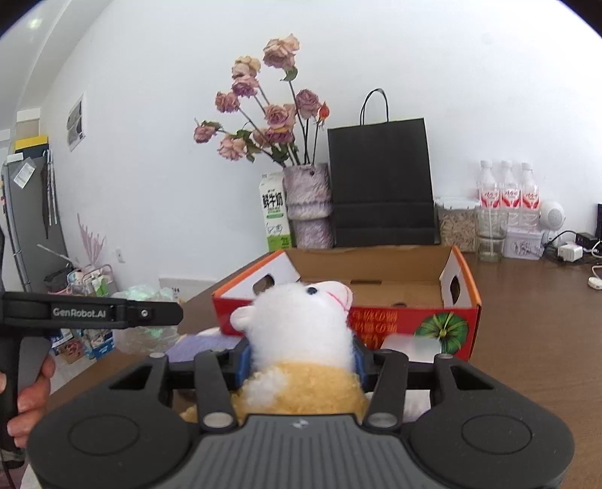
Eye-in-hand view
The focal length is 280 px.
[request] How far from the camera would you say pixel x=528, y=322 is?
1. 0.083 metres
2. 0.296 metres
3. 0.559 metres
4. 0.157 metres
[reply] 2
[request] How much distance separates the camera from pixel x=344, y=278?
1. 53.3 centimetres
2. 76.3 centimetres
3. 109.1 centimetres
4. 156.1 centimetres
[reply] 1
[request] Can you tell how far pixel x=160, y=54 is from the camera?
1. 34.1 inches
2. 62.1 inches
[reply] 1
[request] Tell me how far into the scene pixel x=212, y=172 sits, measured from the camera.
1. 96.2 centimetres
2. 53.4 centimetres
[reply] 1
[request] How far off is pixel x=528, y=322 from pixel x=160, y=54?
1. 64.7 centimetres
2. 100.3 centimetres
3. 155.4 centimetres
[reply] 3
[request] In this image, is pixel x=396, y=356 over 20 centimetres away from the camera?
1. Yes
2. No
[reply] 2
